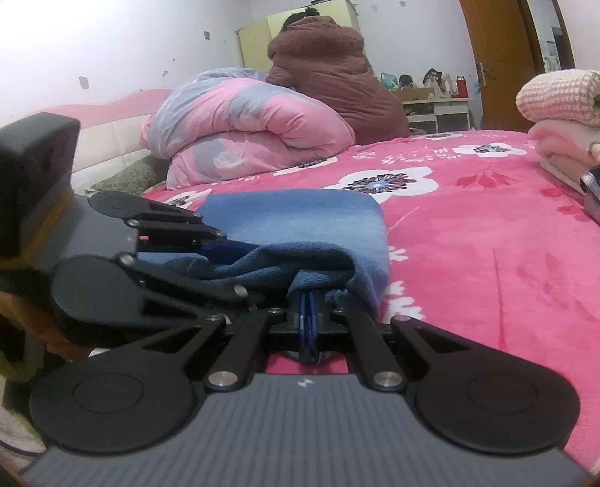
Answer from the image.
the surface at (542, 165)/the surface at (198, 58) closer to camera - the surface at (542, 165)
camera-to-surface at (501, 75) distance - 1573 millimeters
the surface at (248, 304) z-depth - 152 millimeters
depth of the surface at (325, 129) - 884 millimeters
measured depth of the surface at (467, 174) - 489 millimeters
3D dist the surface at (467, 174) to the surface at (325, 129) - 521 millimeters
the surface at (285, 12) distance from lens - 1899 millimeters
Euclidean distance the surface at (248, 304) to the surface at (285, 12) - 2612 millimeters
